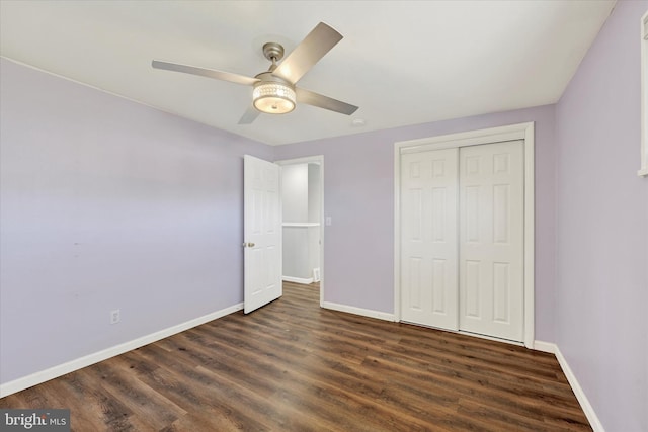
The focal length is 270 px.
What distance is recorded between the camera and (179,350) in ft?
8.40

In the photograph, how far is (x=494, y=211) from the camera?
2832 millimetres

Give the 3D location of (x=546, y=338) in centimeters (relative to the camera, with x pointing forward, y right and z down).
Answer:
(255, 210, 116)

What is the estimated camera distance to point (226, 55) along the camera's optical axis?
1810mm

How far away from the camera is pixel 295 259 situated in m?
5.34

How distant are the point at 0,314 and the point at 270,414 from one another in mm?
2002

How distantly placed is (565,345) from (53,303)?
161 inches

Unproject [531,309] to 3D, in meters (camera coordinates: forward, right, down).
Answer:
(2.60, 1.99, 0.90)

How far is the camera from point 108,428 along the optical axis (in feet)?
5.31

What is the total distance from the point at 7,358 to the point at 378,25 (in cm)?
330

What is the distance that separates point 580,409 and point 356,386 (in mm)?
1449

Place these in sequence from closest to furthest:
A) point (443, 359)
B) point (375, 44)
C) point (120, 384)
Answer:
point (375, 44) < point (120, 384) < point (443, 359)

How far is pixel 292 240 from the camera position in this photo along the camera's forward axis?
5.33 m

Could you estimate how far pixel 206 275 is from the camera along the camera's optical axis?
10.6 ft

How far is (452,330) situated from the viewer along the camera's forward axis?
3.03 m

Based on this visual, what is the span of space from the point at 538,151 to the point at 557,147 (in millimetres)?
151

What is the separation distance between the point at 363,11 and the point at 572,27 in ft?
3.94

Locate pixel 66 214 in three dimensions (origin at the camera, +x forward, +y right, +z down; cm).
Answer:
(217, -207, -1)

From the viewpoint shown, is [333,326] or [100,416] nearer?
[100,416]

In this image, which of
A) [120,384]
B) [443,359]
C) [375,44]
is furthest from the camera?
[443,359]

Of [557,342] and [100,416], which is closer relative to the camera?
[100,416]

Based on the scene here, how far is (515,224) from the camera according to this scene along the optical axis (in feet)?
8.93

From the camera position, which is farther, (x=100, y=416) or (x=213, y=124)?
(x=213, y=124)
